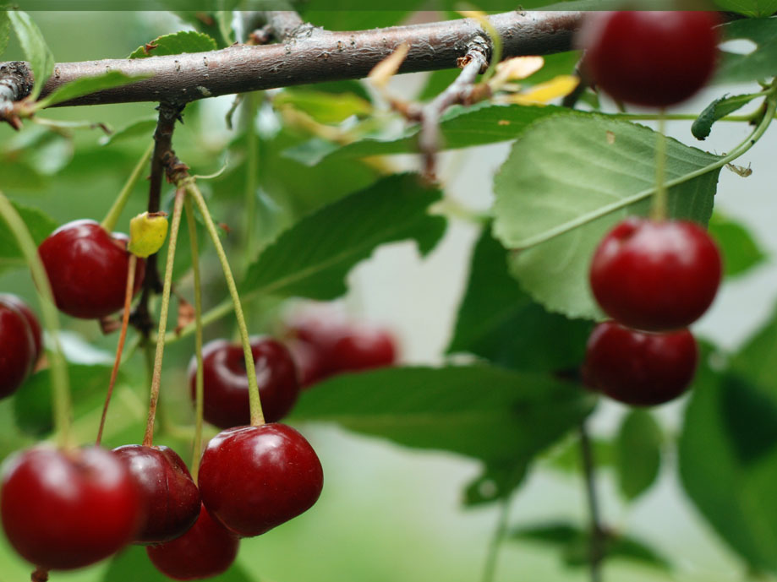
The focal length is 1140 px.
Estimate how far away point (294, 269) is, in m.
0.22
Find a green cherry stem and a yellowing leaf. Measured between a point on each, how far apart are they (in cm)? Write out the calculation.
Green cherry stem: at (198, 344), depth ≈ 18.6 cm
Yellowing leaf: at (546, 91), depth ≈ 18.6 cm
Gap in the image plane ≈ 7.0 cm
Depth gap = 18.6 - 18.6 = 0.0 cm
Total distance = √(gap in the image plane² + depth gap²) = √(7.0² + 0.0²) = 7.0 cm
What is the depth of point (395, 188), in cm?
21.0
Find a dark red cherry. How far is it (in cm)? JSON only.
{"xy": [68, 506], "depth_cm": 13.7}
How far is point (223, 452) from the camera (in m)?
0.17
